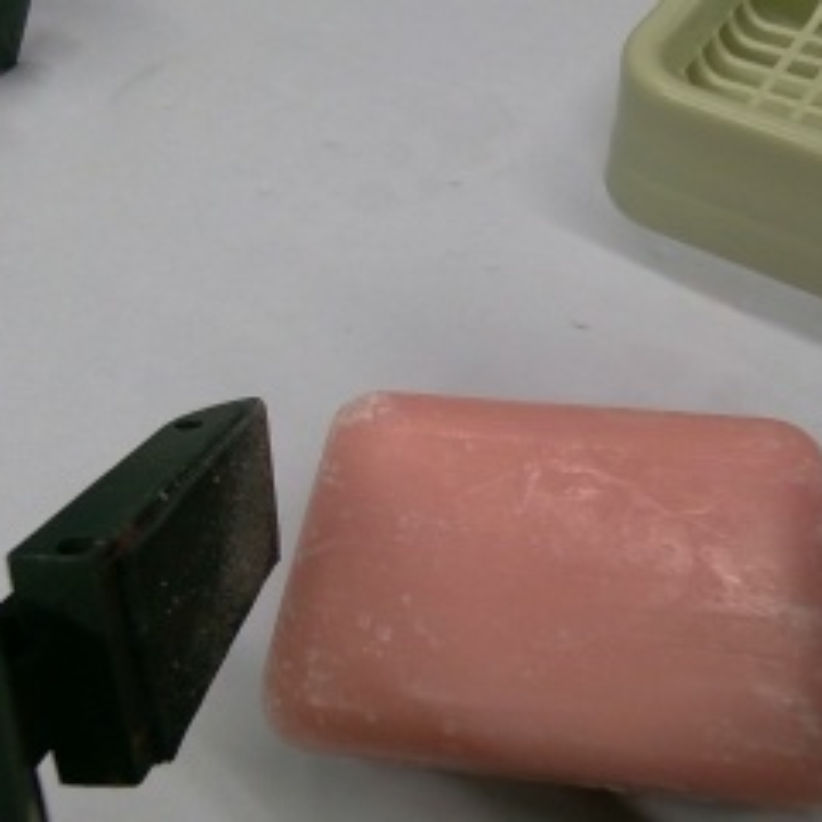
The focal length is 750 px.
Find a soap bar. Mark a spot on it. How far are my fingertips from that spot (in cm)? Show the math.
Where the fingertips would meet: pixel (571, 454), depth ≈ 11.2 cm
Soap bar: pixel (559, 621), depth ≈ 9.7 cm
Forward = object depth − fingertip depth = 9.7 − 11.2 = -1.5 cm
Right of the fingertips ≈ -0.3 cm
Down from the fingertips ≈ 2.1 cm
Distance = √(forward² + right² + down²) = √((-1.5)² + (-0.3)² + 2.1²) = 2.6 cm
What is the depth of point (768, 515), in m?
0.099
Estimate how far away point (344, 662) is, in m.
0.095
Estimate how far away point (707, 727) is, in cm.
9.0
